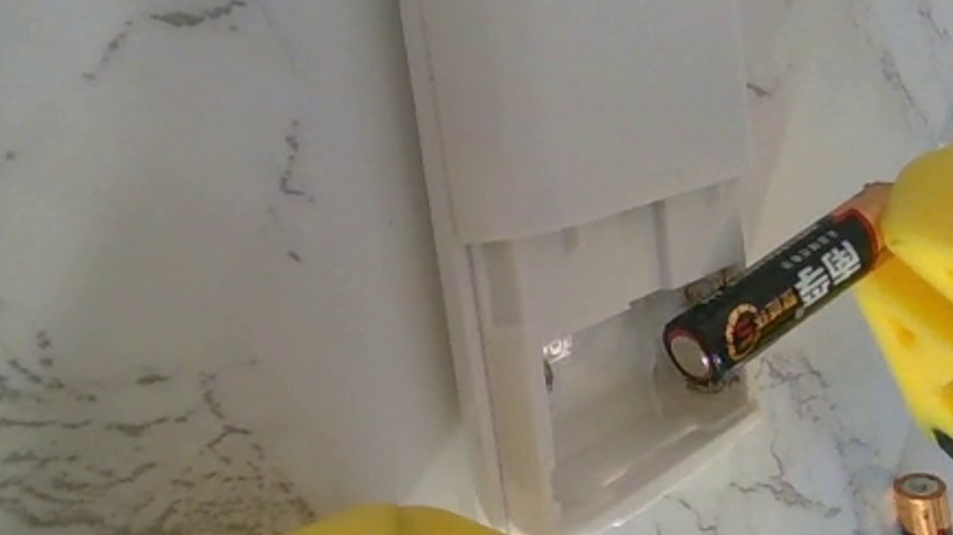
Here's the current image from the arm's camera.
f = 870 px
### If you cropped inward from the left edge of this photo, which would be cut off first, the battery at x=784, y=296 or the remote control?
The remote control.

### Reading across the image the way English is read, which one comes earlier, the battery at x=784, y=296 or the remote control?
The remote control.

